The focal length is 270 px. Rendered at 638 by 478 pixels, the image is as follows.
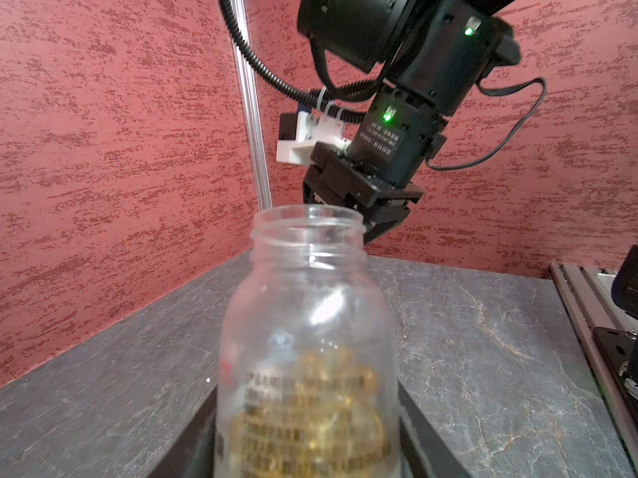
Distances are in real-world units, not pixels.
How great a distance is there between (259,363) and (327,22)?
191mm

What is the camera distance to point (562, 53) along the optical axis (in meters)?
0.47

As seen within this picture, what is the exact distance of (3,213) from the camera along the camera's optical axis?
0.38m

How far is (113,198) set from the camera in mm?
502

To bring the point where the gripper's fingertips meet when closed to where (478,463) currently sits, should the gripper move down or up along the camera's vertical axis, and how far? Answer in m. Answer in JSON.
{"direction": "down", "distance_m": 0.143}

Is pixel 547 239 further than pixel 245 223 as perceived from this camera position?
No

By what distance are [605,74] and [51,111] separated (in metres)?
0.90

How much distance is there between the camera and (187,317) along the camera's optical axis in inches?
19.77

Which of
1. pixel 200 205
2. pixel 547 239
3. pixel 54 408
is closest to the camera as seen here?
pixel 54 408

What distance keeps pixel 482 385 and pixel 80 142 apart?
699mm

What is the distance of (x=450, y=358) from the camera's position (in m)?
0.37

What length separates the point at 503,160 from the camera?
55.7 centimetres

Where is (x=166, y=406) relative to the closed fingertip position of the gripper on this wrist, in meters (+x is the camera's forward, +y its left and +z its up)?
(0.236, 0.187, -0.146)

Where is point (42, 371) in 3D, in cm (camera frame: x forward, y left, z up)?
(40.0, 43.2, -19.4)

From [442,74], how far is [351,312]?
172mm

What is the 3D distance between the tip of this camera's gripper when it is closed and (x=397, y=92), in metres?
0.19

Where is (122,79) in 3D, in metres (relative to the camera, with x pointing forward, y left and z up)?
(0.496, 0.377, 0.287)

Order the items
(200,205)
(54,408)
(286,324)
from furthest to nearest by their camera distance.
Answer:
(200,205) → (54,408) → (286,324)

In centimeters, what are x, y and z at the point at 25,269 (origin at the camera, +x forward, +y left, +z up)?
(40.5, 46.6, -4.6)

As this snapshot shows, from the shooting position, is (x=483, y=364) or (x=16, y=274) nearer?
(x=483, y=364)

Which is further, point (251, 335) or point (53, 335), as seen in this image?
point (53, 335)

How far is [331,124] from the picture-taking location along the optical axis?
0.857 ft

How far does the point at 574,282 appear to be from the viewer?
1.666 ft

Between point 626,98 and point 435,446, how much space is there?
2.169ft

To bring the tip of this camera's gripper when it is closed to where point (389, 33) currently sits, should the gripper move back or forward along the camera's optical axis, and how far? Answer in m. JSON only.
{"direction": "forward", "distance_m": 0.074}

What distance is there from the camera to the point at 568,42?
0.47m

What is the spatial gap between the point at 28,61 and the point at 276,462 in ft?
2.02
